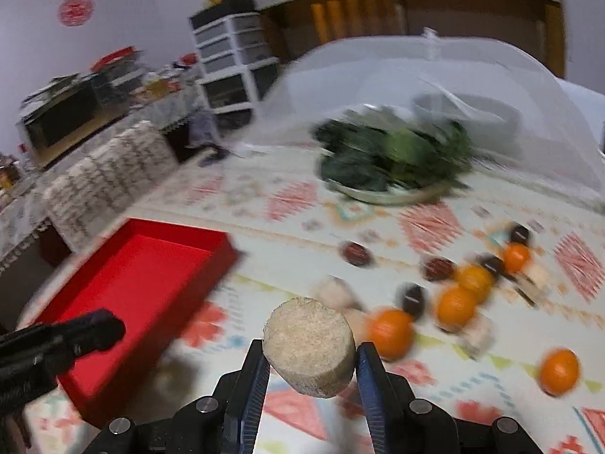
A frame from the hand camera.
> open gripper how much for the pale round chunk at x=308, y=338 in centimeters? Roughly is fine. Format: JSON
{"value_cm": 4}
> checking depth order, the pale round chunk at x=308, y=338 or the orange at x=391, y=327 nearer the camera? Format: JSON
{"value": "pale round chunk"}
